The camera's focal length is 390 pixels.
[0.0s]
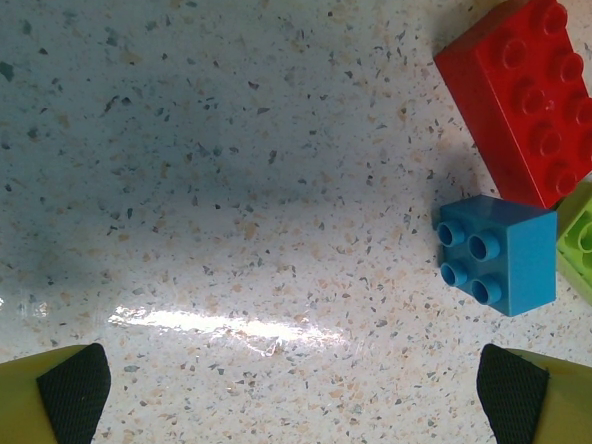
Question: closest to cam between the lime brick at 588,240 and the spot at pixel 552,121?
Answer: The spot at pixel 552,121 is in front.

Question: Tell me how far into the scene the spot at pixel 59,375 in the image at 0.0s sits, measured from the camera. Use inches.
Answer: Looks like 2.9 in.

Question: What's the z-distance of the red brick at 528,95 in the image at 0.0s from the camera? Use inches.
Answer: Its depth is about 4.8 in.

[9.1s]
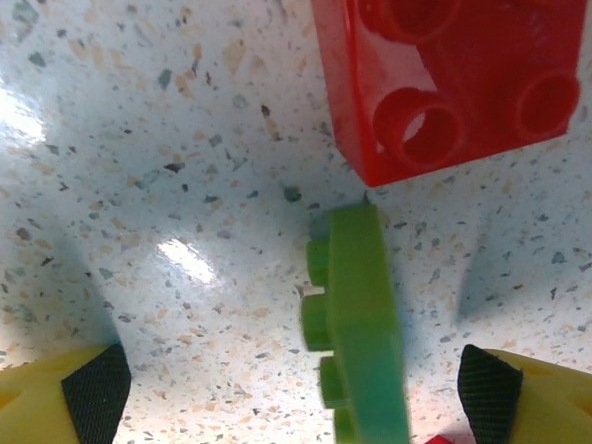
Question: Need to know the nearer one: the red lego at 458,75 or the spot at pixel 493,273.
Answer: Going with the red lego at 458,75.

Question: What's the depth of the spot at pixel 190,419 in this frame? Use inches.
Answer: Estimated at 4.2 in.

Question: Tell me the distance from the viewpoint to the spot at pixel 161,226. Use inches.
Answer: Close to 3.0 in.

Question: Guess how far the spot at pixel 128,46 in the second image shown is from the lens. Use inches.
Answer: Close to 2.4 in.

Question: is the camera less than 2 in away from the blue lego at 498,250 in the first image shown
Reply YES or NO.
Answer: NO

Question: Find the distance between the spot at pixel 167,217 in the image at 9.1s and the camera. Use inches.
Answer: Somewhere near 3.0 in.

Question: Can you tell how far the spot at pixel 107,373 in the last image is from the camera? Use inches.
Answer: 3.3 in.

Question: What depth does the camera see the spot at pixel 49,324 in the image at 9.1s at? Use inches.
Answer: It's about 3.3 in away.

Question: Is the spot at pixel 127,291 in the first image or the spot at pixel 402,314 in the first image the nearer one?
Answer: That would be the spot at pixel 127,291 in the first image.

